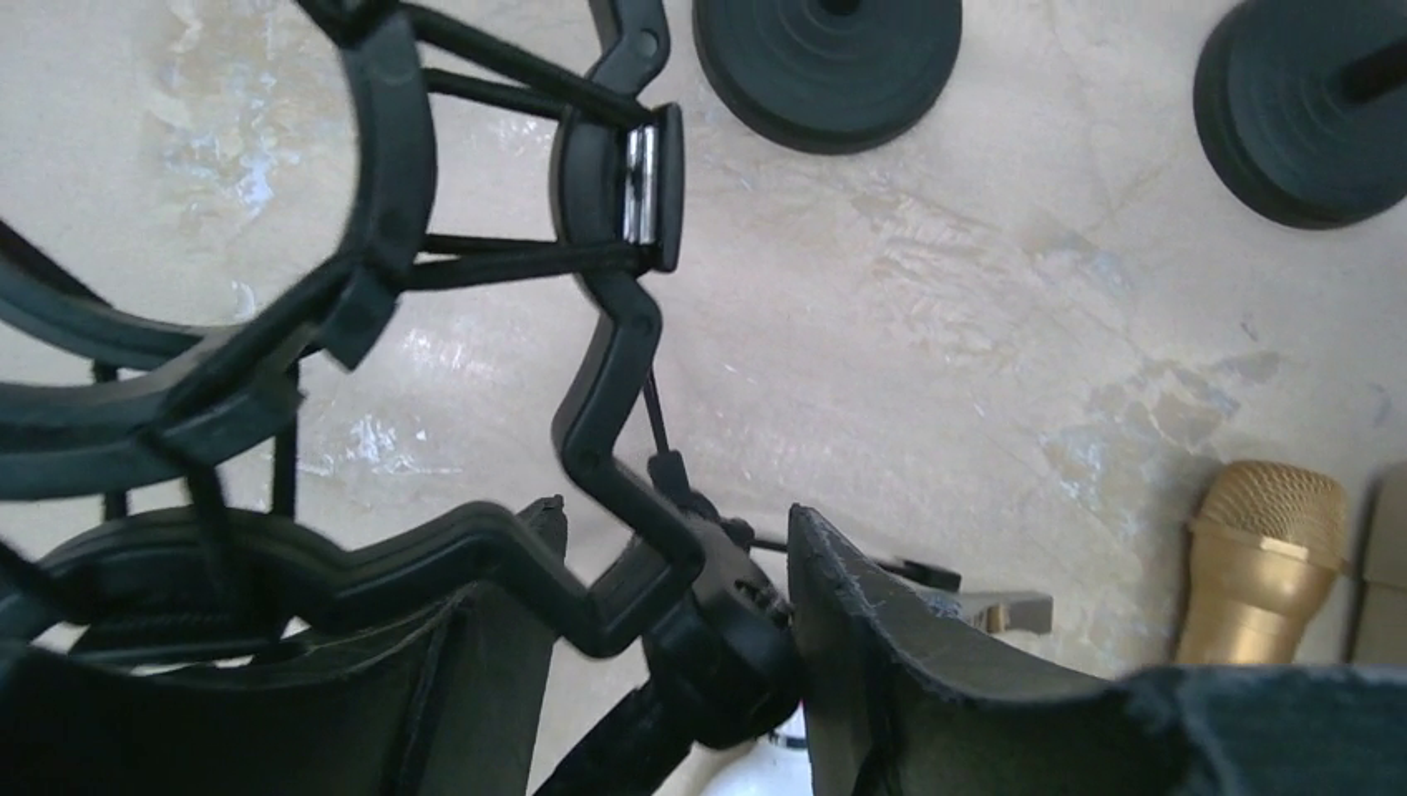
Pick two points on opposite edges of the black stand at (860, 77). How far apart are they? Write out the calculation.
Real size: about 9.7 cm
Opposite edges: (707, 77), (948, 77)
Apparent size = 948 - 707 = 241 px
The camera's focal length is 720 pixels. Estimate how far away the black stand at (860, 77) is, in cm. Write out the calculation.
Distance from the camera = focal length * real size / apparent size = 720 * 9.7 / 241 = 29.0 cm
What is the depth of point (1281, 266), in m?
0.310
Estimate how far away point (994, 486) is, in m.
0.292
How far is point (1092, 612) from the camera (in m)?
0.293
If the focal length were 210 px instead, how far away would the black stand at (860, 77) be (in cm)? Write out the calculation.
Distance from the camera = focal length * real size / apparent size = 210 * 9.7 / 241 = 8.5 cm
